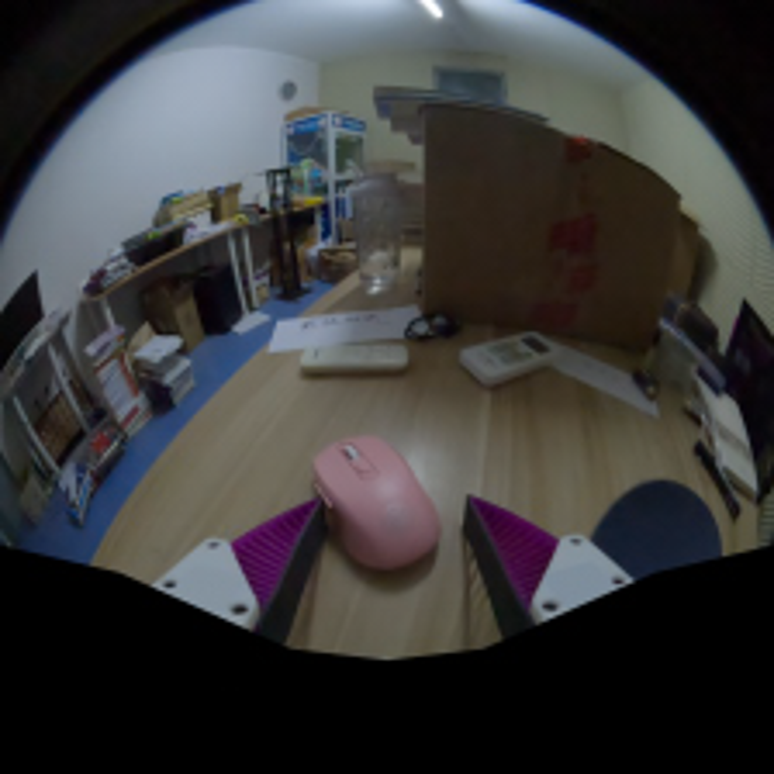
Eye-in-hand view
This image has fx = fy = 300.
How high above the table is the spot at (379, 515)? 0.038 m.
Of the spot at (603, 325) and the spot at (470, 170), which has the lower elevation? The spot at (603, 325).
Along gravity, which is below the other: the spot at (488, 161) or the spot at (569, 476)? The spot at (569, 476).
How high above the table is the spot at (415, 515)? 0.033 m.
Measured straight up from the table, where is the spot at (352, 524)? 0.031 m.
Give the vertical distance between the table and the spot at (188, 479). 0.000 m.
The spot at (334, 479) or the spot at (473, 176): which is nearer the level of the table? The spot at (334, 479).
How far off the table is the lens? 0.194 m.
